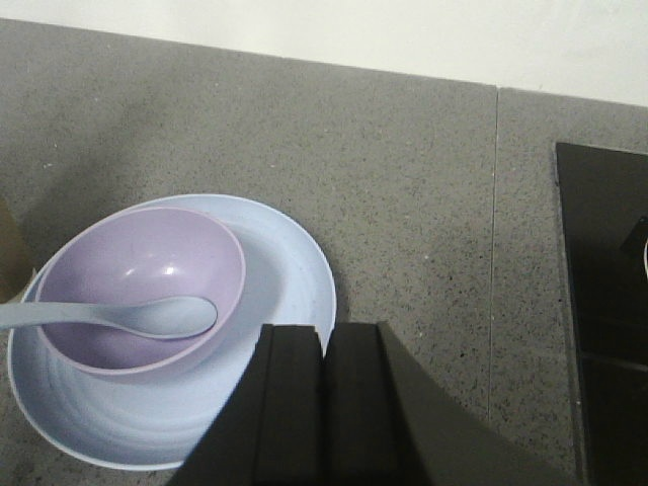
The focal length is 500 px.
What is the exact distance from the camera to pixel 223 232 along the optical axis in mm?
366

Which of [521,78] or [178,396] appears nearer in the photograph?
[178,396]

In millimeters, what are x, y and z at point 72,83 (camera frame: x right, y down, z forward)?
(-305, -174, 615)

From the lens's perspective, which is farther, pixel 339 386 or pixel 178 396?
pixel 178 396

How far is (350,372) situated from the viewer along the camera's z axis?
9.7 cm

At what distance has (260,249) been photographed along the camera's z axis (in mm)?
415

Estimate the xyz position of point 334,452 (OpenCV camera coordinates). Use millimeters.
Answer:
(2, 34, 76)

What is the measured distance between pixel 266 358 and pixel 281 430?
21 mm

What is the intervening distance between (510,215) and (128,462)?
1.196ft

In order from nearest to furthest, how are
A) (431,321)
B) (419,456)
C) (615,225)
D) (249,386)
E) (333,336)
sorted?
(419,456) → (249,386) → (333,336) → (431,321) → (615,225)

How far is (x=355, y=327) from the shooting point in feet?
0.374

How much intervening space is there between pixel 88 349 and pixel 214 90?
1.222 feet

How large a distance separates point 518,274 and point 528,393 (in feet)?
0.345

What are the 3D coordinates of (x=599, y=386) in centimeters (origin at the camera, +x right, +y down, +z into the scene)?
(18.9, 10.9, 34.6)

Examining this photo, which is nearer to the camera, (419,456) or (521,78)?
(419,456)

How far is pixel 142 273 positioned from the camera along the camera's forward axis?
39.1cm

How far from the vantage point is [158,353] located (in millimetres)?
348

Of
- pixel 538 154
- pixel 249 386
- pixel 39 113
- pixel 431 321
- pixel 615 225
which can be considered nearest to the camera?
pixel 249 386

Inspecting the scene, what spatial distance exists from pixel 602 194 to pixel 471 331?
0.701ft

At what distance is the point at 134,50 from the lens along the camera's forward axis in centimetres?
67.3

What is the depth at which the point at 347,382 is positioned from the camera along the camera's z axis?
3.68 inches

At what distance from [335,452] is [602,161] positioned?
0.531 m

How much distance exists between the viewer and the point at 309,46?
647mm
